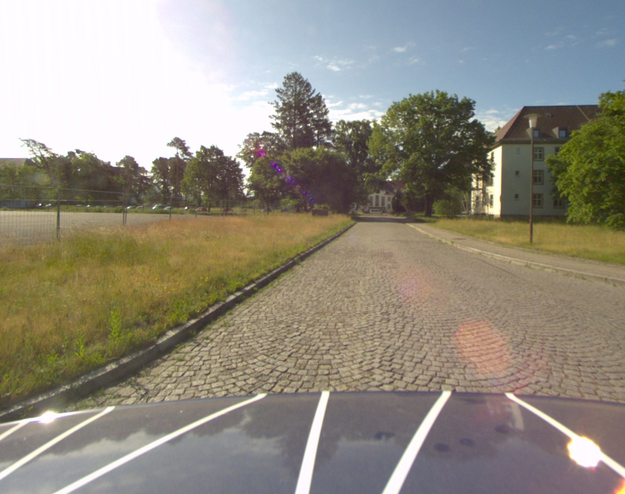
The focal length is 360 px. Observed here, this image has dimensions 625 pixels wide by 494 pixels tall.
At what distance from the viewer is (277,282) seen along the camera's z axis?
8527 millimetres

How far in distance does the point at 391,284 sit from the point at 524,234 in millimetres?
14261

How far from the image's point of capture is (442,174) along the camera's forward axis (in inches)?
1938

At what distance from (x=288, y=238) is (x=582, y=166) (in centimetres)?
1882

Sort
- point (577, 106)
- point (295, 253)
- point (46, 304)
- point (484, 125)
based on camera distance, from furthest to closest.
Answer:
1. point (577, 106)
2. point (484, 125)
3. point (295, 253)
4. point (46, 304)

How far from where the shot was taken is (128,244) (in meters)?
8.93

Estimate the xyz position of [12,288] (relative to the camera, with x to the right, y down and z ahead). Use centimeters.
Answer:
(-487, 64, 615)

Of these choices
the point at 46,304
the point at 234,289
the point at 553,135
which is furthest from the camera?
the point at 553,135

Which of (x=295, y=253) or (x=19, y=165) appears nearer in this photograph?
(x=295, y=253)

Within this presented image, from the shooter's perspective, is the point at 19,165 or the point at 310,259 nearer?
the point at 310,259

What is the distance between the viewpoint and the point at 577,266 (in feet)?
34.6

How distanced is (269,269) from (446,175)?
46.5m

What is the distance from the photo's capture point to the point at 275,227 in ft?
55.6

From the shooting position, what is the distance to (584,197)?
19810mm

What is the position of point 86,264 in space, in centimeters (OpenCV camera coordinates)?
(-460, 33, 761)

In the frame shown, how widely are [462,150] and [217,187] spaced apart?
123ft

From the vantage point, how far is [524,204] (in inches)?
2042

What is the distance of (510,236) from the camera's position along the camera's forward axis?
57.3 ft

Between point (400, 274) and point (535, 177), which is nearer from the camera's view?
point (400, 274)

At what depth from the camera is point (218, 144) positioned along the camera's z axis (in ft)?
196

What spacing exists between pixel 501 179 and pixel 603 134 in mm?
33962

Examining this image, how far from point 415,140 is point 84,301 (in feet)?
162

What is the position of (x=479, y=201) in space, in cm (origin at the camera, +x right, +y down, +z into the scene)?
(2988, -813, 6196)
